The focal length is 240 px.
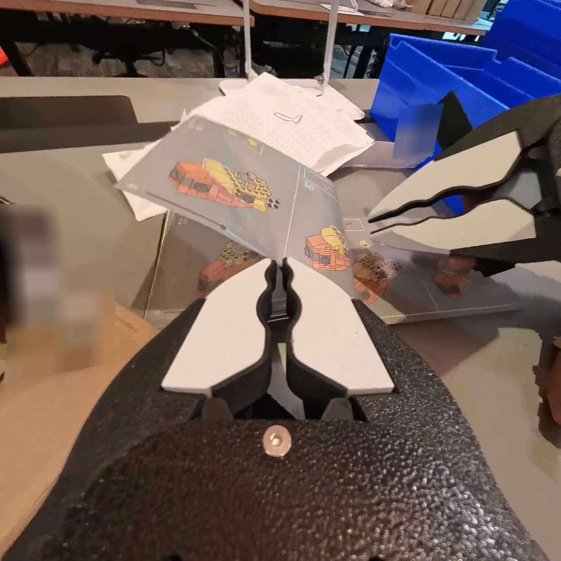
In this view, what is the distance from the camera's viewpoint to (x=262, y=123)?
0.916ft

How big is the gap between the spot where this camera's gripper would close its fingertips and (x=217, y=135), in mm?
103

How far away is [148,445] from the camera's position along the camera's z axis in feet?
0.16

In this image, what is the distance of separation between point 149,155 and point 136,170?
1.5cm

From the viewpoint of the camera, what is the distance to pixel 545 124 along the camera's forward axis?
0.13 m

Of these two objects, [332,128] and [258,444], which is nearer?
[258,444]

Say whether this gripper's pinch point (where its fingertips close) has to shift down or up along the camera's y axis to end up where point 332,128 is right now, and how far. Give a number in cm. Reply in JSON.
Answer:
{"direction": "up", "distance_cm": 17.9}

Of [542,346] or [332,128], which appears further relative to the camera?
[332,128]

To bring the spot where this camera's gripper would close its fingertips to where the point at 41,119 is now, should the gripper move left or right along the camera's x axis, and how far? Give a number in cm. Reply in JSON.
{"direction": "left", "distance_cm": 28.5}

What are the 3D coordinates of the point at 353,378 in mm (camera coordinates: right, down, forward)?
(20, 27, 66)

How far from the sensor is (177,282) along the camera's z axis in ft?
0.61

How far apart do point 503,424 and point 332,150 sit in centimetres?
29.3

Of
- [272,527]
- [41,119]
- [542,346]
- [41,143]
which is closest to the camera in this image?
[272,527]

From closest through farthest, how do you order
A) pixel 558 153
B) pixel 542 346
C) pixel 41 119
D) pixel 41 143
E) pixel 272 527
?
pixel 272 527
pixel 558 153
pixel 542 346
pixel 41 143
pixel 41 119

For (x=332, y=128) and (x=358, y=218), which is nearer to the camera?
(x=358, y=218)

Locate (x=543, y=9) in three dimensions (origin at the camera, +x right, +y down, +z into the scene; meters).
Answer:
(0.494, -0.509, 0.443)

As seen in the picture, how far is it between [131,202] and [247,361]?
22.4cm

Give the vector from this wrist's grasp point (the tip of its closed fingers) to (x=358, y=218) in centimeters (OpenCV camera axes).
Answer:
(8.8, -5.8, 11.8)

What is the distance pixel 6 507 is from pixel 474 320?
1.065 feet

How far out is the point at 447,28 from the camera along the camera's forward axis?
162.4cm

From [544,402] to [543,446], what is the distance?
0.03 m

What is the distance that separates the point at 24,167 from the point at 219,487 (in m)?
0.34

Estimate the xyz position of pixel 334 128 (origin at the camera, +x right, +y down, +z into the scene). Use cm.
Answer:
(6.7, -19.1, 29.5)

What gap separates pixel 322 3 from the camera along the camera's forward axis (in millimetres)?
1351

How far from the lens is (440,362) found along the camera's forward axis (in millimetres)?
184

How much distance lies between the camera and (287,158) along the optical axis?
19.7 centimetres

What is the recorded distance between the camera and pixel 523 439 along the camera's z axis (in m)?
0.16
